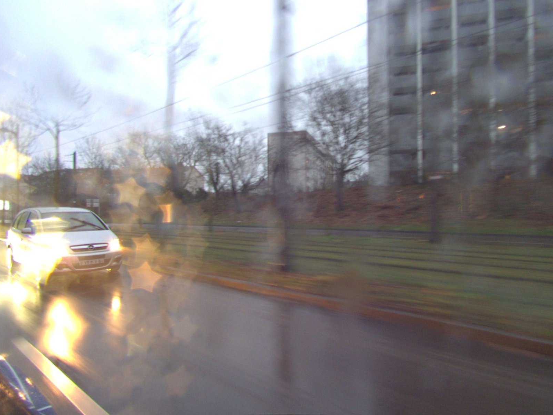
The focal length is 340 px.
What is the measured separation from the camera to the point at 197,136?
24855 millimetres

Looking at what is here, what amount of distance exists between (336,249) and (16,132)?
2416 cm

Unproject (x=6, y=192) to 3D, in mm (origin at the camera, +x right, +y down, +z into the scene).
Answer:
(-18297, -1025, 24139)

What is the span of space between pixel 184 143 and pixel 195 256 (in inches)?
2368

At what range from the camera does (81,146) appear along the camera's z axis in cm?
3739

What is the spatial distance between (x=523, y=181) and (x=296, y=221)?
17933mm

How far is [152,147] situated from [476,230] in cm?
2637

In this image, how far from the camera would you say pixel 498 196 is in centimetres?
2226

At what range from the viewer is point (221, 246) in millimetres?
13609

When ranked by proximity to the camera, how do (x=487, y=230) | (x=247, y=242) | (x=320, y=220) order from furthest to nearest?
(x=320, y=220) > (x=487, y=230) > (x=247, y=242)

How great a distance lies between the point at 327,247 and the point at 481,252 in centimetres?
513

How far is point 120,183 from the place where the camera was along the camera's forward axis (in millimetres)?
52273

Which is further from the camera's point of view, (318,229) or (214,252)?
(318,229)

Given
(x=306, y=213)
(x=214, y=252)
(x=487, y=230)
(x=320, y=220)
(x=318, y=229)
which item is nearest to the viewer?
(x=214, y=252)

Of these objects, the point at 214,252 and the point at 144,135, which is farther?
the point at 144,135

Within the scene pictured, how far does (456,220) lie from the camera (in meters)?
22.9

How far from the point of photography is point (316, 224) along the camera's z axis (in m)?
29.4

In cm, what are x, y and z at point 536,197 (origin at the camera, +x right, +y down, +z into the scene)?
(1698, -61, 2187)

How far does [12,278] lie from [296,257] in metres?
6.82

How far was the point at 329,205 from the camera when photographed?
1268 inches

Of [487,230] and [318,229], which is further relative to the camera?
[318,229]

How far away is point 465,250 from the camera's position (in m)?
11.2

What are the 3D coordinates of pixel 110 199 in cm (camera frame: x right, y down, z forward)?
(-3582, -172, 7621)
